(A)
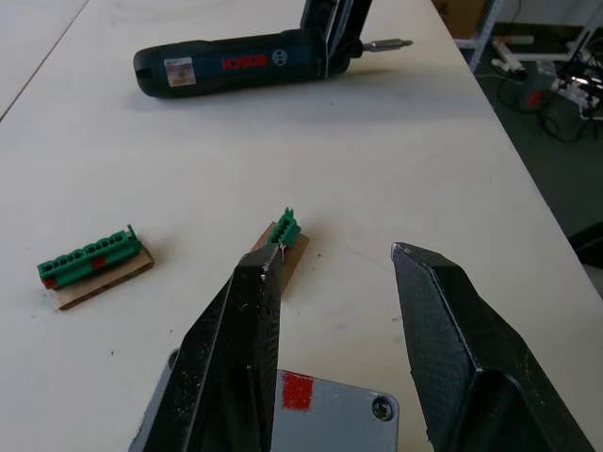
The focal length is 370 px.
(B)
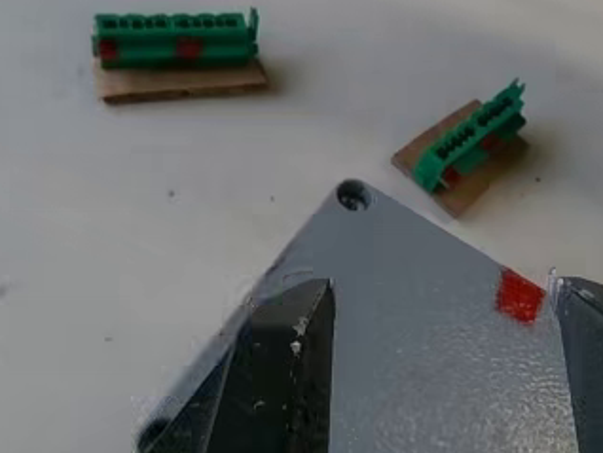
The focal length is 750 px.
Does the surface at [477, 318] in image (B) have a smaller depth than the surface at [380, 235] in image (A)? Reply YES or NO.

YES.

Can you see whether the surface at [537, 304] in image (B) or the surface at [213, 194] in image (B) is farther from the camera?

surface at [213, 194] in image (B)

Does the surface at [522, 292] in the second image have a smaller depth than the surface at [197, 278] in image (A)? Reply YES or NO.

YES.

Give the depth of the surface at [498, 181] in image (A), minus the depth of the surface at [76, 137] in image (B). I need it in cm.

4.8

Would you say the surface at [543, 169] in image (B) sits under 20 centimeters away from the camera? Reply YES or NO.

NO.

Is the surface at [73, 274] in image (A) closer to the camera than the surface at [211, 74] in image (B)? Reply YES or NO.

YES.

